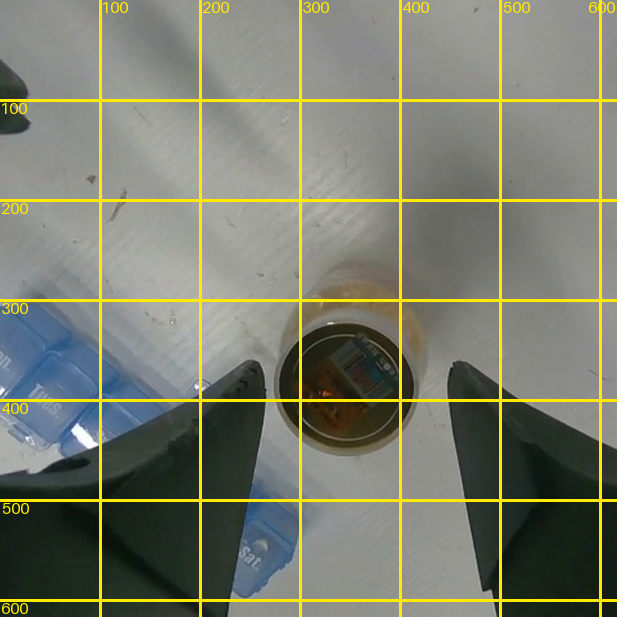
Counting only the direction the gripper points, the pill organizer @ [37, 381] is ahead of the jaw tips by 3.2 cm.
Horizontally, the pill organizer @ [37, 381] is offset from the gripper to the left.
